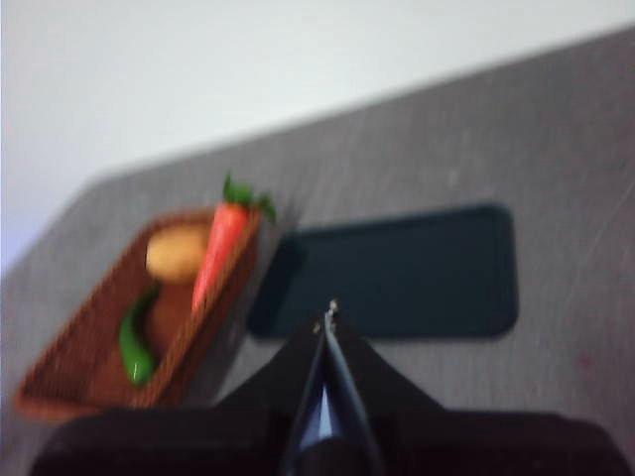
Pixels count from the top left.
What distance is the pepper located at column 137, row 347 from the camera at? A rough figure will do.
483 mm
How far do you reckon the pepper located at column 137, row 347 is from the potato located at column 177, row 251? A rough figure will do.
113 mm
the depth at the potato located at column 177, row 251? A rough figure will do.
522 mm
Please report the distance between the lens and the basket located at column 79, row 373. A rough figure will do.
497 mm
Depth estimate for the dark tray located at column 398, row 273, please. A rough figure will do.
448 mm
